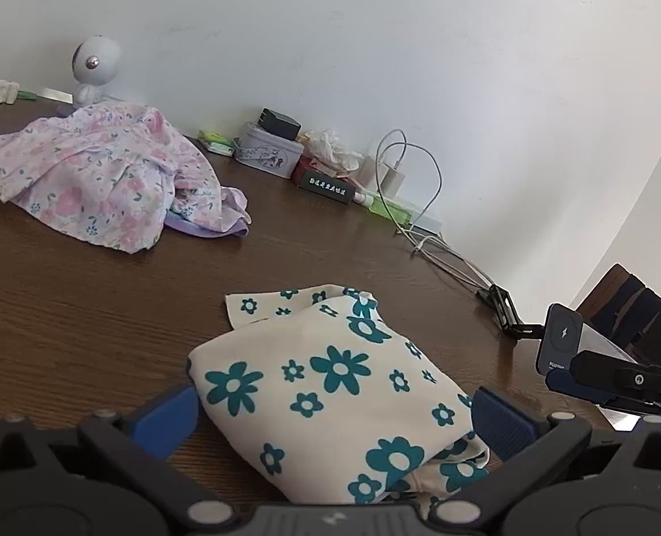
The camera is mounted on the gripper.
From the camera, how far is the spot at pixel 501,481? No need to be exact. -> About 0.06 meters from the camera.
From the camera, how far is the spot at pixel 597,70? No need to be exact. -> About 0.86 meters from the camera.
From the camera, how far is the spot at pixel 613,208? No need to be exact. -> About 1.14 meters from the camera.
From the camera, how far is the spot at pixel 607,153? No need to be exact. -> About 1.02 meters from the camera.
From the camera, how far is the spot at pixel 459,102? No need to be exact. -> About 0.83 meters from the camera.
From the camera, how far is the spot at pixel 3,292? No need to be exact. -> About 0.21 meters from the camera.
